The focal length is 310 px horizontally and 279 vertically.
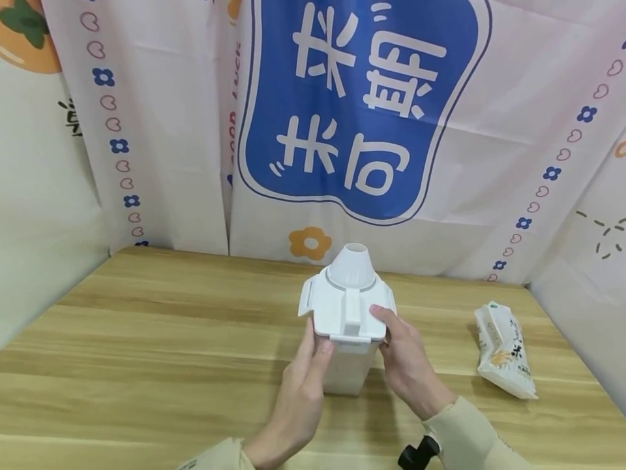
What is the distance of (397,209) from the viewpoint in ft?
2.173

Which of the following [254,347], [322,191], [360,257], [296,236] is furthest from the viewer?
[296,236]

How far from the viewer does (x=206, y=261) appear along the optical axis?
760mm

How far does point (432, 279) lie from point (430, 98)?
47.7 cm

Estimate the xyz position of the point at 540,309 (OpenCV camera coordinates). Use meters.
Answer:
(0.540, 0.197, 0.686)

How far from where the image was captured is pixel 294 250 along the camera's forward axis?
0.759 meters

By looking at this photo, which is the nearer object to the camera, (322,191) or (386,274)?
(322,191)

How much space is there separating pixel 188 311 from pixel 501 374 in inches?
21.96

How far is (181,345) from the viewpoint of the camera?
1.796 ft

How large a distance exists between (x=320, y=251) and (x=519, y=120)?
525mm

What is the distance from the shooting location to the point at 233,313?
615 millimetres

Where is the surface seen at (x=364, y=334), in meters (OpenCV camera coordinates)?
(0.065, 0.140, 0.392)

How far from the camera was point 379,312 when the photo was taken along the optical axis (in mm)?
416

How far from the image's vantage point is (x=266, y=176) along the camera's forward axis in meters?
0.650

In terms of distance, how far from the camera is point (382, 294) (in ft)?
1.514

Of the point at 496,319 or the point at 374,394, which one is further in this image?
the point at 496,319

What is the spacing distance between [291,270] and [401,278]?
28.0 centimetres

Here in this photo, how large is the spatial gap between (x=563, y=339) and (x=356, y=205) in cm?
54.9

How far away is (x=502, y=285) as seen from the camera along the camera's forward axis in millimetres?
777

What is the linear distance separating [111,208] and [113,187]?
50 mm

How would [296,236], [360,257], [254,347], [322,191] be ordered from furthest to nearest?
[296,236] > [322,191] > [254,347] > [360,257]

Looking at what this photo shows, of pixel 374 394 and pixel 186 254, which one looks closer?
pixel 374 394

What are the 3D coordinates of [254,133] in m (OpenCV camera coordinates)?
(-0.108, -0.210, 0.604)
